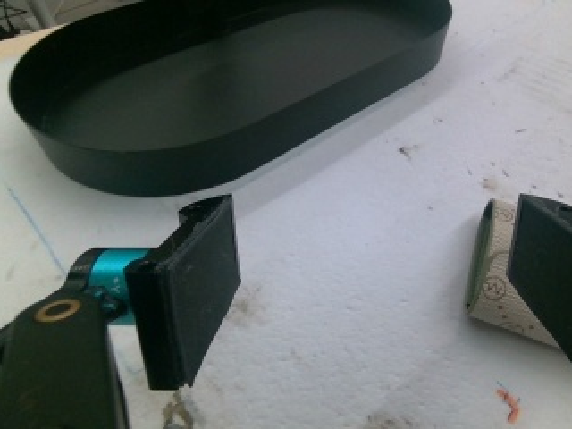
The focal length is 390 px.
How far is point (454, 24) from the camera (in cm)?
34.9
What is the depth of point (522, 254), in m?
0.10
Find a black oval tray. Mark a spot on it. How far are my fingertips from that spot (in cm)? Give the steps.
Where the fingertips would meet: at (372, 240), depth ≈ 11.4 cm
Black oval tray: at (170, 93), depth ≈ 24.8 cm
Ahead = object depth − fingertip depth = 24.8 − 11.4 = 13.4 cm
Right of the fingertips ≈ -11.8 cm
Down from the fingertips ≈ -8.5 cm
Straight-line distance = √(ahead² + right² + down²) = √(13.4² + (-11.8)² + (-8.5)²) = 19.8 cm
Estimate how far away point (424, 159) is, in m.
0.23
